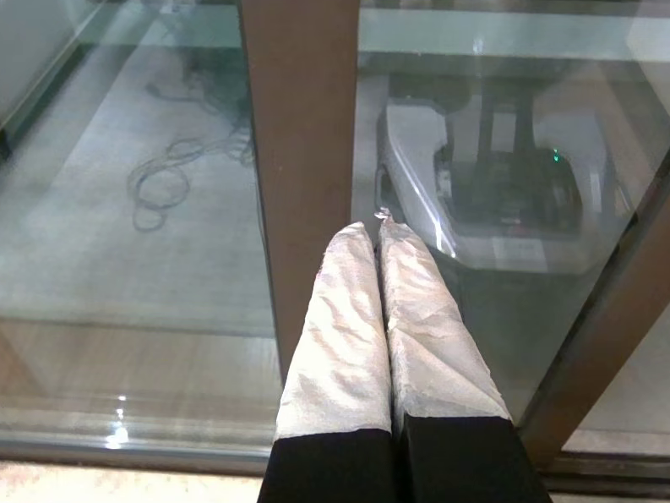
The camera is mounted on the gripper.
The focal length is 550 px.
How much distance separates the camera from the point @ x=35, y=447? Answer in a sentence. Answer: From where the picture was taken, the point @ x=35, y=447 is about 111.6 centimetres away.
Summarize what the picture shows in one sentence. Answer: A two-fingered gripper with whitish wrapped tips is held in front of brown-framed glass panels.
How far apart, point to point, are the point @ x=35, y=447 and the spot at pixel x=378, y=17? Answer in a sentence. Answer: The spot at pixel x=378, y=17 lies at a distance from the point @ x=35, y=447 of about 112.9 centimetres.
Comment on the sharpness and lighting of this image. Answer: Somewhat soft, brightly lit, with glare and reflections on the glass
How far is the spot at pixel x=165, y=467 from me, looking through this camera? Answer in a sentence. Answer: The camera is separated from the spot at pixel x=165, y=467 by 106.9 centimetres.
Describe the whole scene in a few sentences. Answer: A gripper with two fingers wrapped in wrinkled whitish material points toward glass panels set in brown frames. Through the glass on the left, a dark coiled cable lies on a grey floor. On the right, a pale, bulky machine-like shape with a small green light is visible in the glass.
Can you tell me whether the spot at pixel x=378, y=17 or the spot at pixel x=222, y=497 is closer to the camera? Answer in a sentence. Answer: Between the spot at pixel x=378, y=17 and the spot at pixel x=222, y=497, the lens is nearest to the spot at pixel x=378, y=17.
